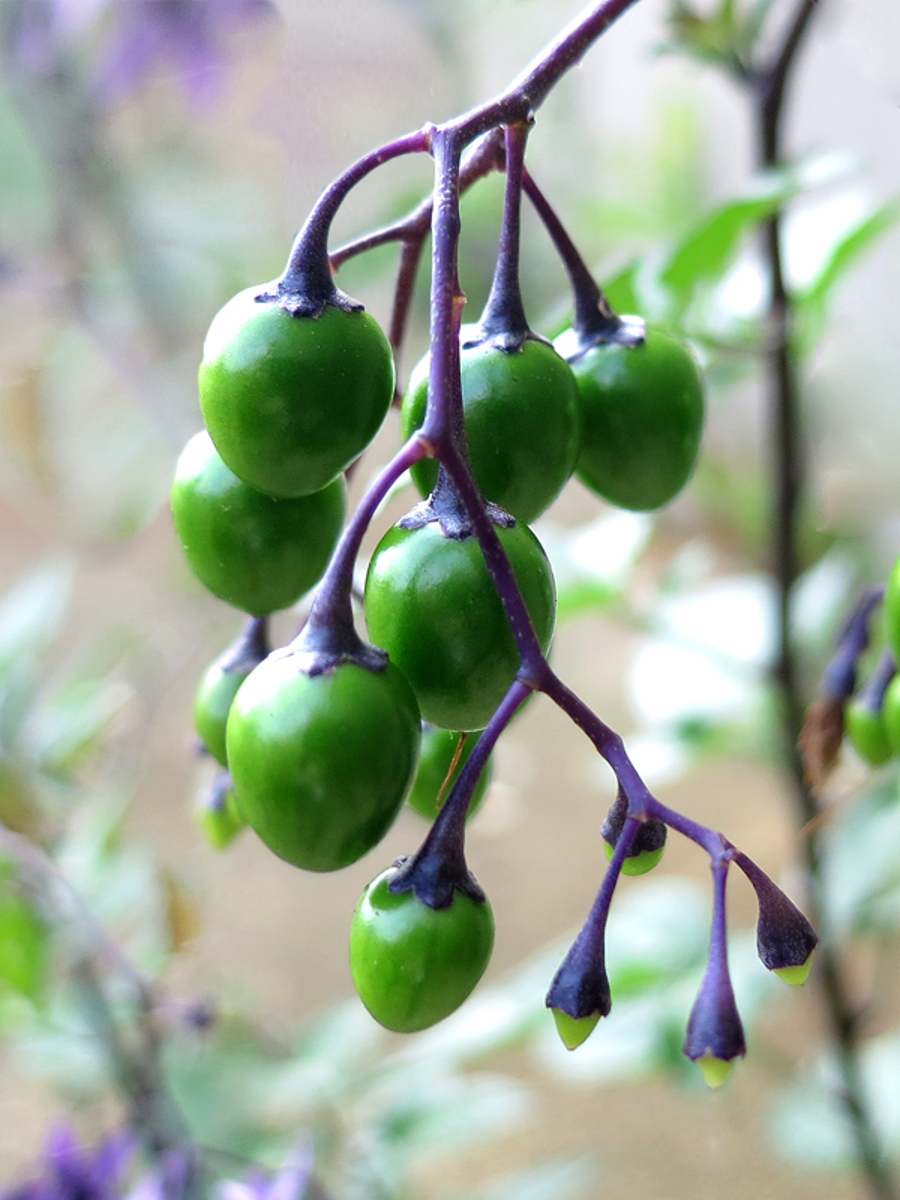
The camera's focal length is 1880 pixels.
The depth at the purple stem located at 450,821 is 9.2 centimetres.
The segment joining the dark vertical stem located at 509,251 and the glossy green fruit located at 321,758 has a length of 3.1 centimetres.
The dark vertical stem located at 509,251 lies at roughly 10.3 centimetres from the camera.
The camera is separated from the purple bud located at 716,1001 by 8.6 centimetres.
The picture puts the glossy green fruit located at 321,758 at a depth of 9.2 centimetres.
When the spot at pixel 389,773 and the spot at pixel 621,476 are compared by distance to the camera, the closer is the spot at pixel 389,773.
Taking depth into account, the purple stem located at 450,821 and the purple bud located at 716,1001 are 1.6 centimetres apart.
